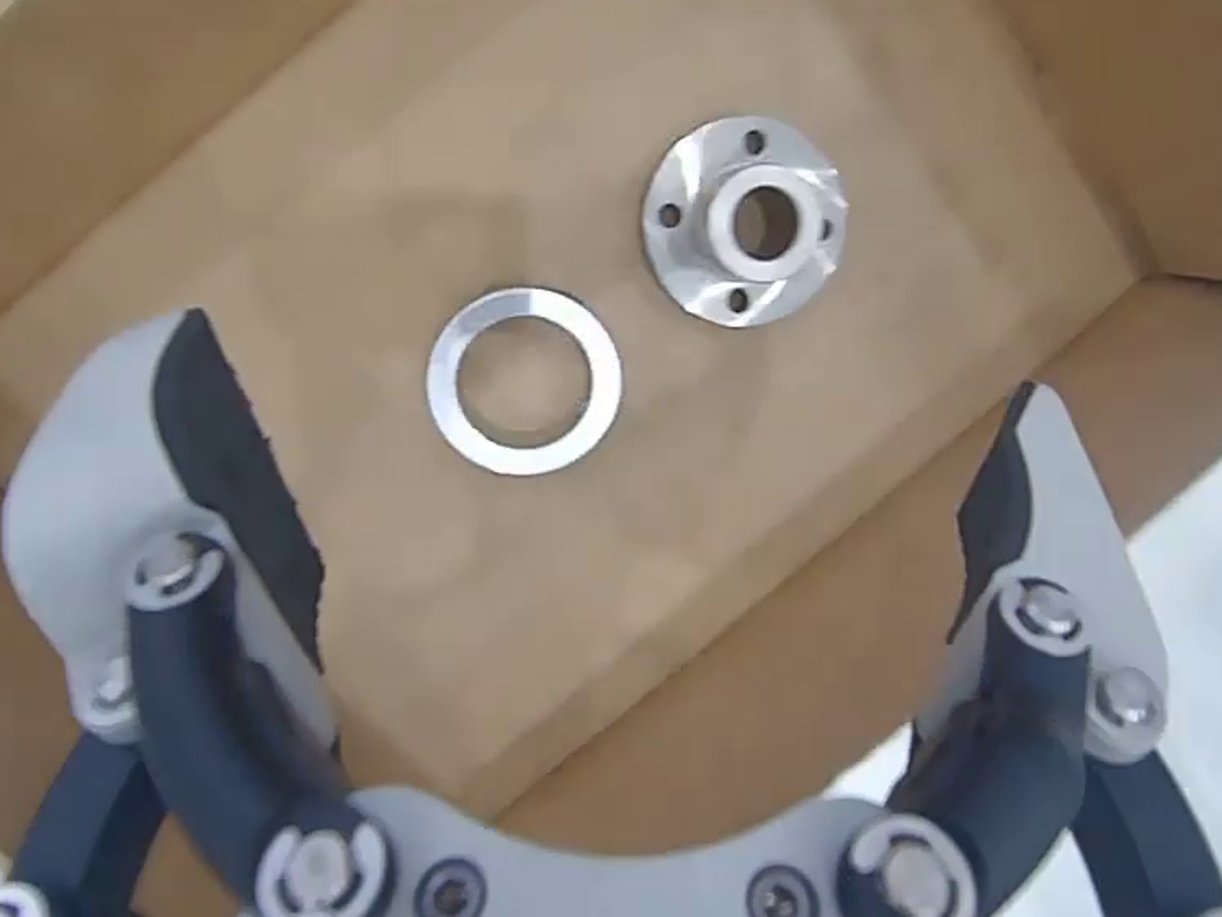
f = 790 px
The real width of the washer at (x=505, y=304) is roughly 0.050 metres.
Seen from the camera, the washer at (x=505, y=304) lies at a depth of 0.199 metres.
